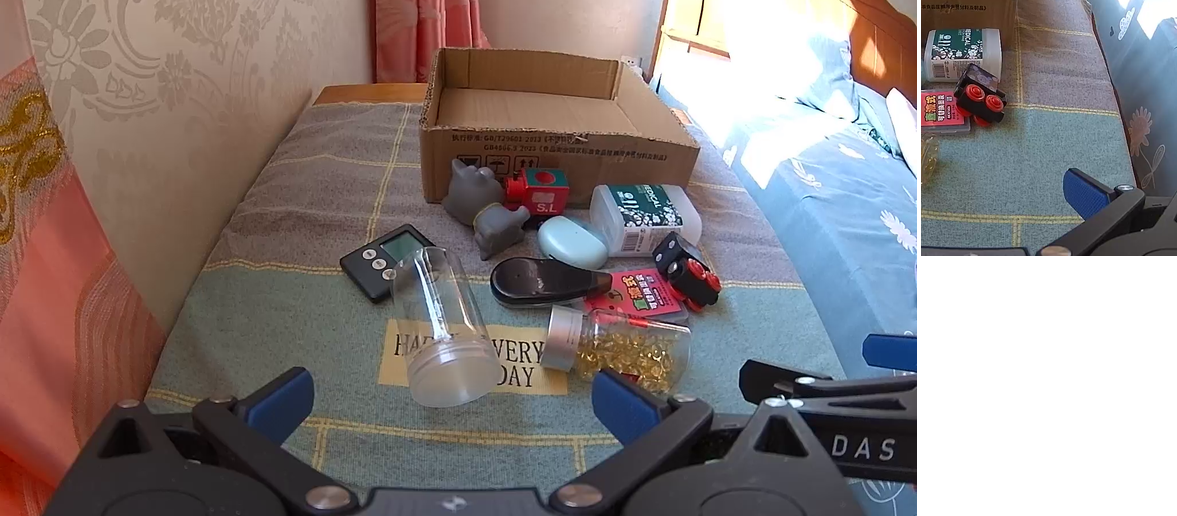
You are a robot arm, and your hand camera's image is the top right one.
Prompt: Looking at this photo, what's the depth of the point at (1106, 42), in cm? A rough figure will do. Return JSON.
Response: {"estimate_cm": 109}

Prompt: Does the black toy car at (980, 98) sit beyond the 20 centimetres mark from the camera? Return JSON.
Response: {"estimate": true}

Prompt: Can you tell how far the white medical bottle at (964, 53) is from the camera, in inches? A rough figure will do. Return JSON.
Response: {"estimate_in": 11}

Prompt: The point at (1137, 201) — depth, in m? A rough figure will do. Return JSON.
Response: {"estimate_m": 0.09}

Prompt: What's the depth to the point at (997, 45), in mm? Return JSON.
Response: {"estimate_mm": 302}

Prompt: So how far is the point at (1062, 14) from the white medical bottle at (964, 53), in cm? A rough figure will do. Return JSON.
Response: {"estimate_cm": 23}

